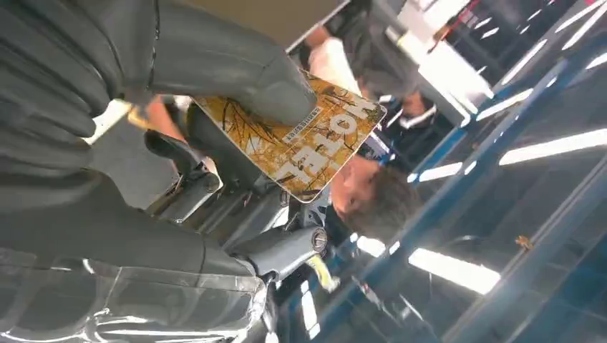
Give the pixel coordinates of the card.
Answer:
(305, 139)

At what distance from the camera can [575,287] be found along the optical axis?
1.827 metres

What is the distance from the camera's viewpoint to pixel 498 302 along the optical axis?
1.980 meters

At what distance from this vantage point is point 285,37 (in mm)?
306

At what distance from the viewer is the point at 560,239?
1.967 meters

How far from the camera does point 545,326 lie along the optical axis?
1.820m
